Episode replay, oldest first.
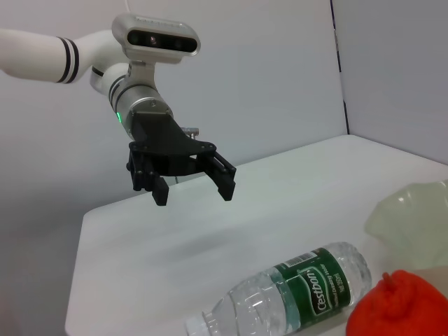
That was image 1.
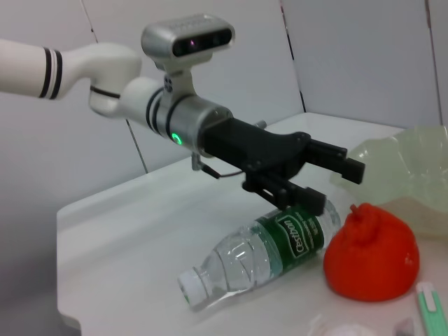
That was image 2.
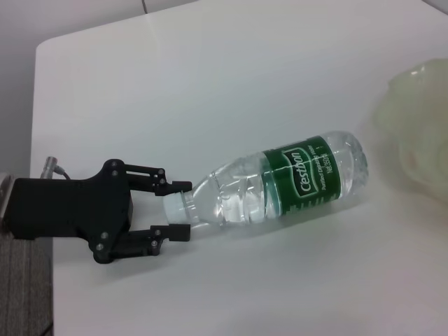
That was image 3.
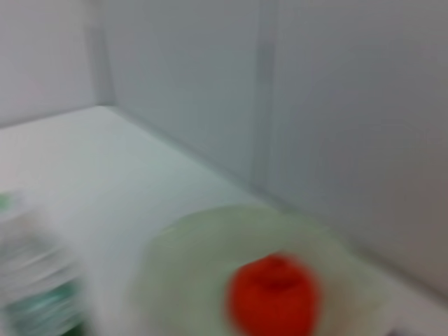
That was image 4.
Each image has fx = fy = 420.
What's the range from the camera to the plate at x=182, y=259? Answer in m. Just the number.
0.418
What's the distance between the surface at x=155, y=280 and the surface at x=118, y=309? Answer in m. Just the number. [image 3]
0.037
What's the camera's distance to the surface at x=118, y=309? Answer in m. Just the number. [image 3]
0.340
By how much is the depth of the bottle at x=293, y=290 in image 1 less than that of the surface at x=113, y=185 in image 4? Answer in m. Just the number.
0.211
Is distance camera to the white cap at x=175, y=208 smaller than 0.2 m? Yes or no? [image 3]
no
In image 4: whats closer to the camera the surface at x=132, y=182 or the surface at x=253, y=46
surface at x=253, y=46
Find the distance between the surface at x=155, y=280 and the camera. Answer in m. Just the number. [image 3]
0.356
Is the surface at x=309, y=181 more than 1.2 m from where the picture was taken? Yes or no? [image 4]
no
